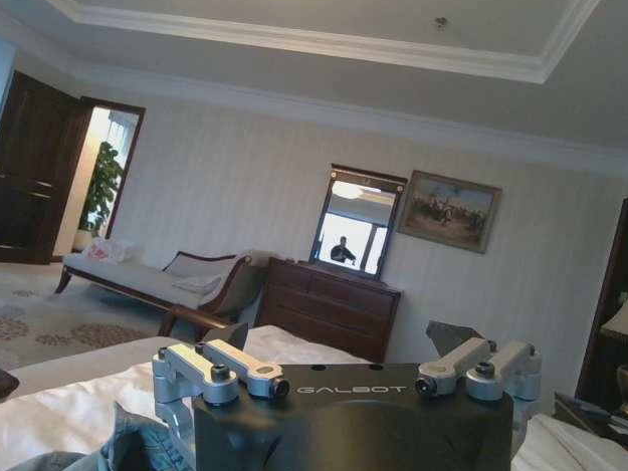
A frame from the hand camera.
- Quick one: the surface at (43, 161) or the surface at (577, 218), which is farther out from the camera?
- The surface at (43, 161)
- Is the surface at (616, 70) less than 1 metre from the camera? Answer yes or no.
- No
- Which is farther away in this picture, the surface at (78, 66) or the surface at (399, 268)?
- The surface at (78, 66)
